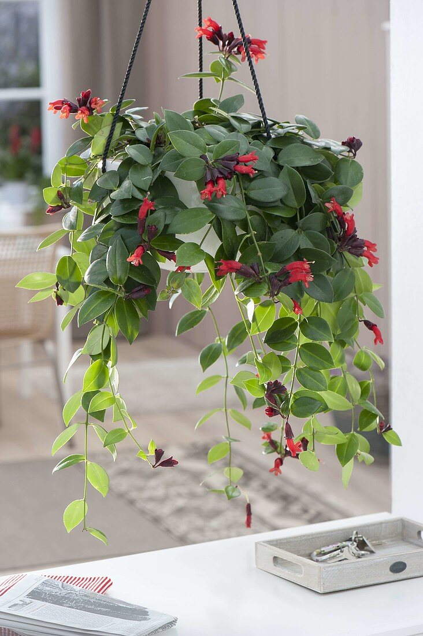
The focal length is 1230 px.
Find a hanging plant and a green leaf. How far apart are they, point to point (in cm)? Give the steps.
Hanging plant: pixel (213, 243), depth ≈ 159.7 cm
Green leaf: pixel (118, 262), depth ≈ 148.3 cm
Offset across the image ≈ 11.9 cm
Depth offset = 159.7 − 148.3 = 11.4 cm
Straight-line distance = √(offset across the image² + depth offset²) = √(11.9² + 11.4²) = 16.5 cm
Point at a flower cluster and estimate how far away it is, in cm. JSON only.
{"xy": [231, 41], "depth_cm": 166.2}
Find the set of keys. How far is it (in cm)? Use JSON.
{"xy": [345, 549], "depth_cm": 180.3}
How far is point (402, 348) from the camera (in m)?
1.999
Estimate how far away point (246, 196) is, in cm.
155.3
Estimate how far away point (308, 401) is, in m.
1.561
